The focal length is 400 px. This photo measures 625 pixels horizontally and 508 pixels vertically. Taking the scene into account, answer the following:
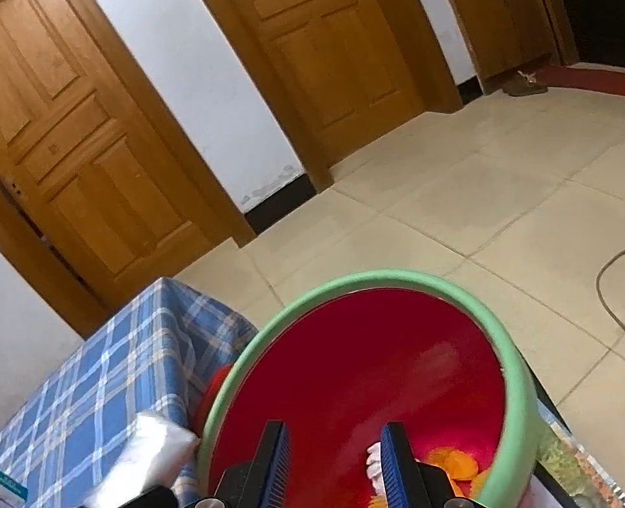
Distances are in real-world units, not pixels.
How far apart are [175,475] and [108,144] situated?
1870 mm

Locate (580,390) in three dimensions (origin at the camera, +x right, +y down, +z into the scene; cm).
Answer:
(51.6, 24.2, 60.8)

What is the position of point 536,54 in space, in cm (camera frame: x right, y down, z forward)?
(135.8, -134.9, 202.5)

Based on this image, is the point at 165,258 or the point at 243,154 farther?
the point at 165,258

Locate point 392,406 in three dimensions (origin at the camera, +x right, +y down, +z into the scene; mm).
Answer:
(80, 153, 375)

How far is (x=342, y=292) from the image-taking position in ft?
1.03

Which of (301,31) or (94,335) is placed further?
(301,31)

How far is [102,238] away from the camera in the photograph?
1.84 metres

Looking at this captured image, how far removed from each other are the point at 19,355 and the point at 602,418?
227.0 cm

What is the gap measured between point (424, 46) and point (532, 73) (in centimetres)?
75.4

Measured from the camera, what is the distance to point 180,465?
0.569 feet

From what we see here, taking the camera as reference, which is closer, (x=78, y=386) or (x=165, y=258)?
(x=78, y=386)

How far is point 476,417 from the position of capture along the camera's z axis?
13.89 inches

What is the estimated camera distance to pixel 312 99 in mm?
1952

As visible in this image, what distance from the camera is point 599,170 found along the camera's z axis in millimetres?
1091

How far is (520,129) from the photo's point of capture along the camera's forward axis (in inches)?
60.93

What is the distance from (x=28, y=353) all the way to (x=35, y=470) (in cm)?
171.8

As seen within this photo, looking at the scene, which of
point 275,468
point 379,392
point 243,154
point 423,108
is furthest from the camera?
point 423,108

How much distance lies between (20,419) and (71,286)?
1.53 metres

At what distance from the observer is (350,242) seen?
1436 millimetres

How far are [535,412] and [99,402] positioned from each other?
1.239ft

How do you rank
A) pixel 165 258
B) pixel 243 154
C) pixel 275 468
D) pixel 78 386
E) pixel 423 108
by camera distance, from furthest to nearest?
1. pixel 423 108
2. pixel 165 258
3. pixel 243 154
4. pixel 78 386
5. pixel 275 468

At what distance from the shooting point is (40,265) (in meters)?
1.56
